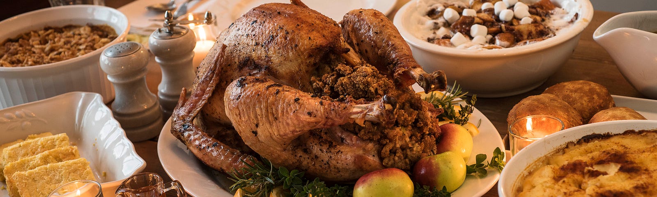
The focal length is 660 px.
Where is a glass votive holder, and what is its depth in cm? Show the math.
Position in the image: (531, 130)
Edges: (509, 140), (560, 120)
Size in the image = sqrt((560 - 509)**2 + (140 - 120)**2) = 55 px
Physical size ~ 6.3 cm
Distance = focal length * physical size / size in the image = 660 * 6.3 / 55 = 75.6 cm
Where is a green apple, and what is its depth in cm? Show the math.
Position in the image: (440, 170)
Edges: (412, 172), (465, 169)
Size in the image = sqrt((465 - 412)**2 + (172 - 169)**2) = 53 px
Physical size ~ 5.7 cm
Distance = focal length * physical size / size in the image = 660 * 5.7 / 53 = 71.0 cm
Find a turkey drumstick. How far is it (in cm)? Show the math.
Position in the image: (304, 127)
Edges: (224, 102), (376, 151)
Size in the image = sqrt((376 - 224)**2 + (151 - 102)**2) = 160 px
Physical size ~ 17.6 cm
Distance = focal length * physical size / size in the image = 660 * 17.6 / 160 = 72.6 cm
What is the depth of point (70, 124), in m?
0.952
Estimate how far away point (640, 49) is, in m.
0.867
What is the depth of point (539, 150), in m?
0.585
